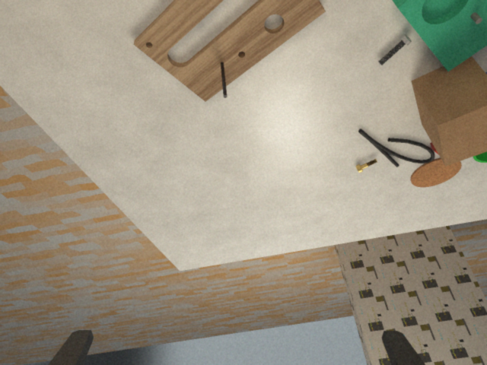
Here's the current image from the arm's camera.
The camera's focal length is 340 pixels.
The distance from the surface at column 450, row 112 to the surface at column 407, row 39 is 4.1 in.
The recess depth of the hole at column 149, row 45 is 0.2 in.
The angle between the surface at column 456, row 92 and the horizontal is 90°.
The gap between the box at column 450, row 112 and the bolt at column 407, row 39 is 2.5 in.
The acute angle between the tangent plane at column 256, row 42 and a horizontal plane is 0°.
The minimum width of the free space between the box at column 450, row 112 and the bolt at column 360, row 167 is 3.6 in.
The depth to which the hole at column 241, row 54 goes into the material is 0.3 in.
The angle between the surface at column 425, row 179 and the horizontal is 0°.
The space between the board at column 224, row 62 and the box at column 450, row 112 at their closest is 7.1 in.
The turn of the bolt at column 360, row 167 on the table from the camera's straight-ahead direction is 56°.
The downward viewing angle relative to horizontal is 36°.
